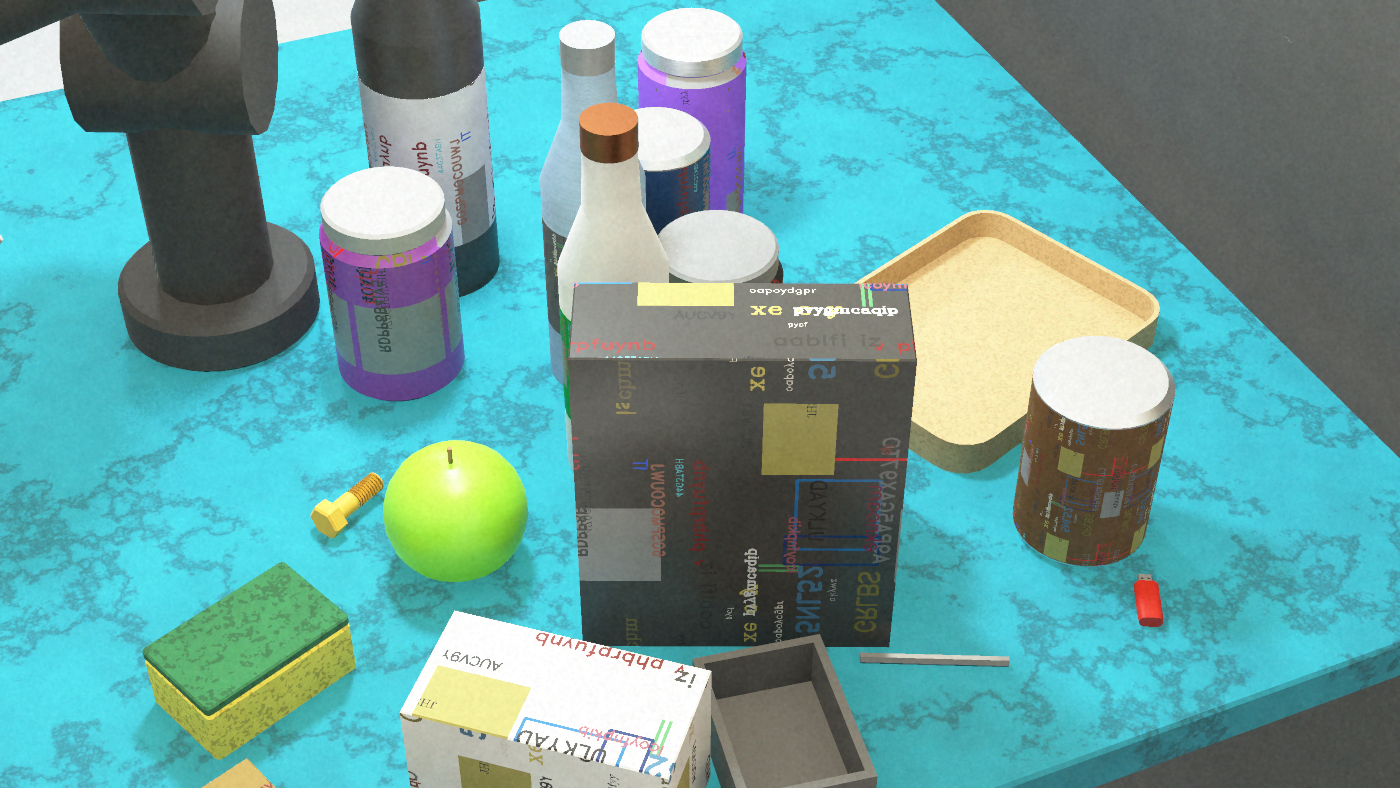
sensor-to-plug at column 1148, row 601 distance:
42 in
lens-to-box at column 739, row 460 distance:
38 in
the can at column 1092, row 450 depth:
41 in
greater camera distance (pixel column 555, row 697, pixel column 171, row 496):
pixel column 171, row 496
